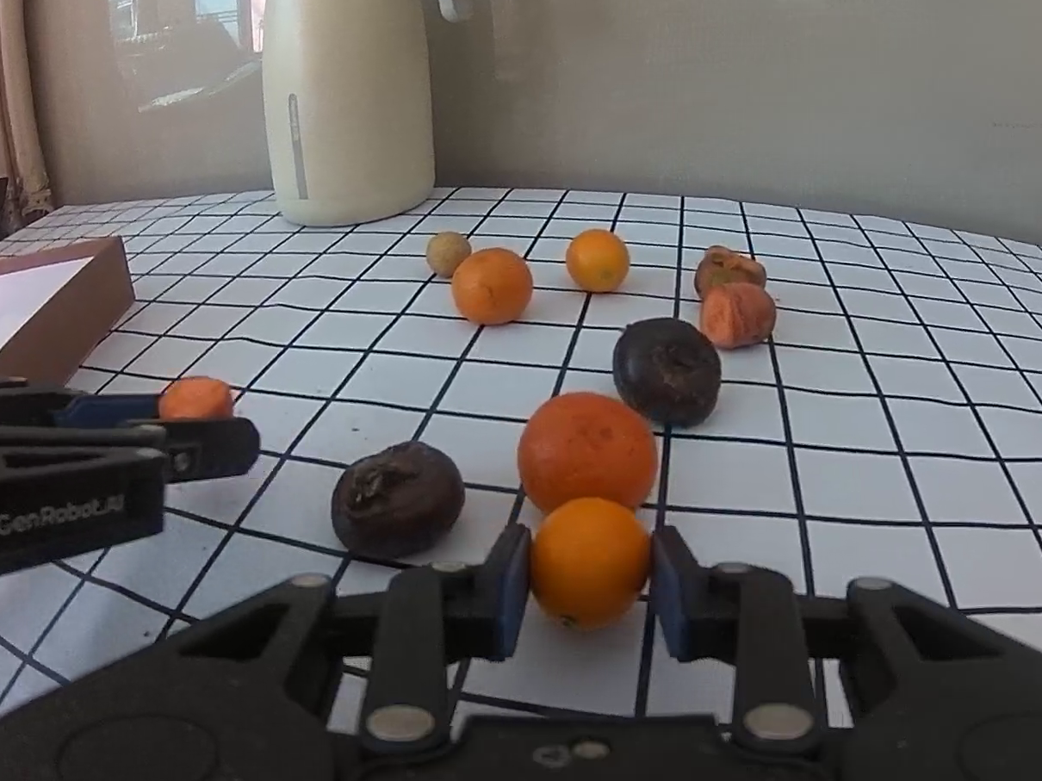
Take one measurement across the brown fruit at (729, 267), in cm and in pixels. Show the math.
True size ≈ 3.4 cm
Endpoints: (694, 276), (757, 261)
Size in pixels = √((757 - 694)² + (276 - 261)²) = 65 px
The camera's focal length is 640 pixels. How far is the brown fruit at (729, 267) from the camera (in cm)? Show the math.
Depth = focal length · true size / size in pixels = 640 · 3.4 / 65 = 33.5 cm
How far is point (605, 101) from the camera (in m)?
0.494
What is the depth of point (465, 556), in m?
0.189
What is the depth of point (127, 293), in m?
0.331
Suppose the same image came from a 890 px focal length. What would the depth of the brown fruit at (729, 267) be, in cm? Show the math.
Depth = focal length · true size / size in pixels = 890 · 3.4 / 65 = 46.6 cm
